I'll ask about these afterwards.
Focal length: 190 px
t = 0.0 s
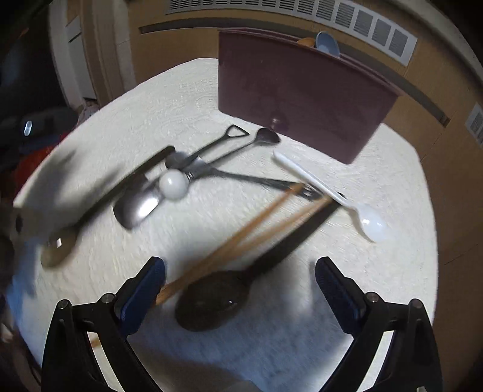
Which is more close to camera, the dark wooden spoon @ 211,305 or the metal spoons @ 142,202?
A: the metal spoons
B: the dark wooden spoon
B

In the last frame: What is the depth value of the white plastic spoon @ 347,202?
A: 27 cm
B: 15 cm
B

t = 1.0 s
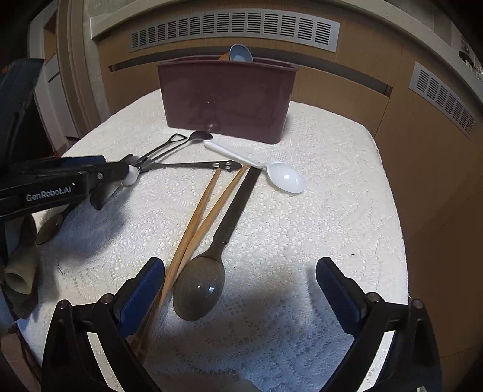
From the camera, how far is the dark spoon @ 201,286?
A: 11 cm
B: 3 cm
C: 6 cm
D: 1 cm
A

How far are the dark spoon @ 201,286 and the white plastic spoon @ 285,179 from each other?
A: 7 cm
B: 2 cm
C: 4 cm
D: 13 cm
D

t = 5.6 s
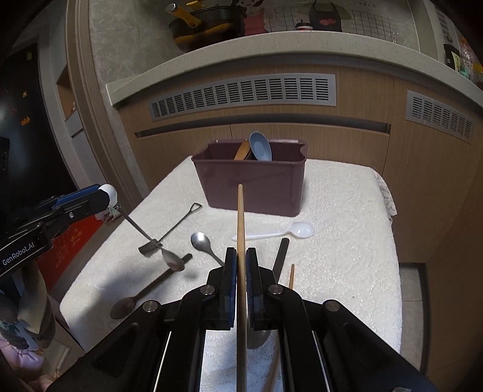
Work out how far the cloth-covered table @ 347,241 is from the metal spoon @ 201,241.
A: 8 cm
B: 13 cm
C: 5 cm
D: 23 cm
D

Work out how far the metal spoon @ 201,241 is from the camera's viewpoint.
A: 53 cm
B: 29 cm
B

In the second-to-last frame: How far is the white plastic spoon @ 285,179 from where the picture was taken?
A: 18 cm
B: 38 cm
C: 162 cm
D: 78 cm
A

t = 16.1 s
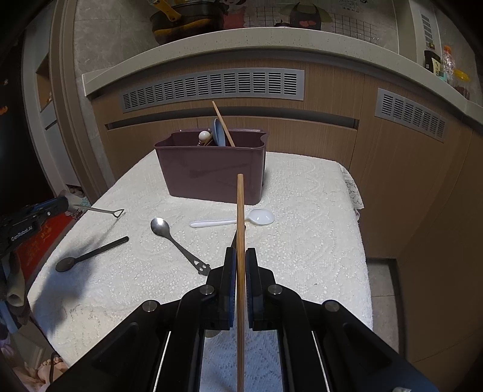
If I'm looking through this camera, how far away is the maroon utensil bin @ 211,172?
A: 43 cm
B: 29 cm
B

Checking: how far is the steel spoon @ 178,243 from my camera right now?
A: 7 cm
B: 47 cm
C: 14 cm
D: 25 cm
D

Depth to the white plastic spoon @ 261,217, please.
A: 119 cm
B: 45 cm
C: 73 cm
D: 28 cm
D

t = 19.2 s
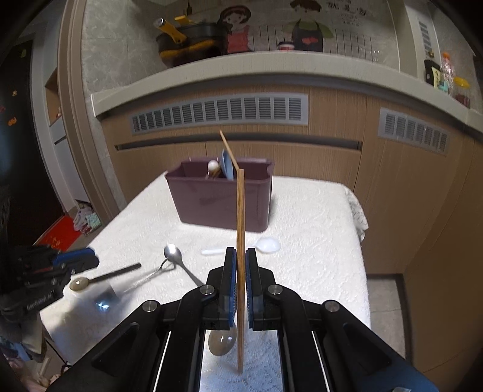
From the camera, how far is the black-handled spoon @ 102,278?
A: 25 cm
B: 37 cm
A

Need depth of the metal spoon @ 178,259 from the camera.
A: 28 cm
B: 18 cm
A

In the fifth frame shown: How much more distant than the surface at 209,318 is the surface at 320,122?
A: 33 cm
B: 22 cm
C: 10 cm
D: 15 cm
A

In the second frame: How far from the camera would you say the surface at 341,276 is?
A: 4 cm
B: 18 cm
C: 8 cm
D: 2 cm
C

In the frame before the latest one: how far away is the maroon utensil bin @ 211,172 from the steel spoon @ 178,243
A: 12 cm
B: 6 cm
A

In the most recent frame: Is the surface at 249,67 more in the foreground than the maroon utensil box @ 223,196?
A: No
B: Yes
A

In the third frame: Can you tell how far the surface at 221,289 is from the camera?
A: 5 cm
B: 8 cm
B

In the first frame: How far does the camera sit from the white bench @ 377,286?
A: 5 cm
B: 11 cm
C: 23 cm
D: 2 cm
B

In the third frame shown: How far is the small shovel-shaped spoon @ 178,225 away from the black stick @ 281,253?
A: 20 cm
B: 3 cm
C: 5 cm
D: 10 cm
A

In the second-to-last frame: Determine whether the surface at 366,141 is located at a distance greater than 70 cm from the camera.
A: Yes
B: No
B

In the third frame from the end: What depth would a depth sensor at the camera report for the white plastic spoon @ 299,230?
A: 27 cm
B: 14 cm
A

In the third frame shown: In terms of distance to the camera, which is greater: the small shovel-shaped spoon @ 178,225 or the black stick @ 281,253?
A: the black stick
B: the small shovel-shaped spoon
B

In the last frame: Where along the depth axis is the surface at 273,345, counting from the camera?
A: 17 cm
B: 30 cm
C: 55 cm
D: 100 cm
A

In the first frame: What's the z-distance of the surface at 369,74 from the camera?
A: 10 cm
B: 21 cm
A

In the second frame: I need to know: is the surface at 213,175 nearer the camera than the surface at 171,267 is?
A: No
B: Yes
A

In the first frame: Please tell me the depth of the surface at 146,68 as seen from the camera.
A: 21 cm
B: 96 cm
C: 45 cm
C

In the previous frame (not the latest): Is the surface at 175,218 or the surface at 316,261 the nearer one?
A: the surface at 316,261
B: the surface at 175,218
A

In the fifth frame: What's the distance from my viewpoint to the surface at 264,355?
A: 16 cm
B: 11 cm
A

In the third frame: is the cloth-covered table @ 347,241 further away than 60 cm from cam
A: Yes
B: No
B

